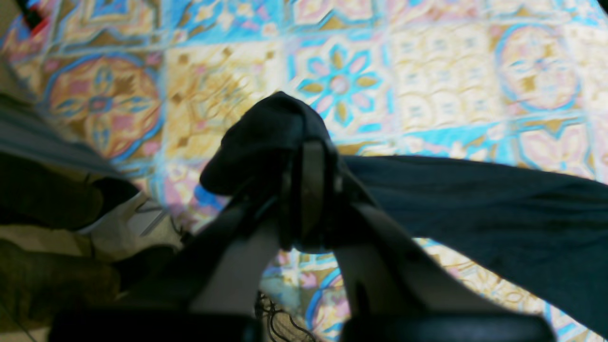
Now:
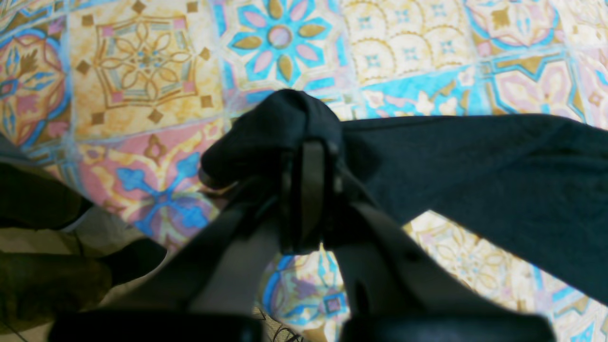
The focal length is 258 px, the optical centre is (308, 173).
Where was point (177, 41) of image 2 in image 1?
[254, 83]
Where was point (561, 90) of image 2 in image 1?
[577, 150]
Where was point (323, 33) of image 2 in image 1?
[375, 84]
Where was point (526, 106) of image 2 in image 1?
[546, 162]
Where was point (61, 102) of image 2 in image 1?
[154, 125]
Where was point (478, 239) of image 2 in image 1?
[502, 277]
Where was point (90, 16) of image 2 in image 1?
[186, 55]
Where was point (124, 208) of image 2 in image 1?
[196, 221]
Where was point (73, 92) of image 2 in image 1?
[166, 118]
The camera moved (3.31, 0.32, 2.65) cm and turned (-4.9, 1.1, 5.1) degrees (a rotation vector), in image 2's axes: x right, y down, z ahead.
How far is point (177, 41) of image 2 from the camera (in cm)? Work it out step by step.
Same point in image 1: (254, 83)
Lens distortion: small
Without the rotation = (254, 83) rotated by (4.9, -1.1, -5.1) degrees = (238, 63)
Disparity in x = 238 − 177 = 61 px
Pixels from centre = 238 − 308 = -70 px
Depth = (focal length × move right − pixels from centre × move ahead) ÷ disparity = (258 × 3.31 − (-70) × 2.65) ÷ 61 = (853.98 − (-185.5)) ÷ 61 = 1039.48 ÷ 61 = 17.0 cm
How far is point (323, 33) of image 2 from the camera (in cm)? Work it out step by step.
Same point in image 1: (375, 84)
Lens distortion: small
Without the rotation = (375, 84) rotated by (4.9, -1.1, -5.1) degrees = (363, 53)
Disparity in x = 363 − 323 = 40 px
Pixels from centre = 363 − 308 = 55 px
Depth = (focal length × move right − pixels from centre × move ahead) ÷ disparity = (258 × 3.31 − 55 × 2.65) ÷ 40 = (853.98 − 145.75) ÷ 40 = 708.23 ÷ 40 = 17.7 cm
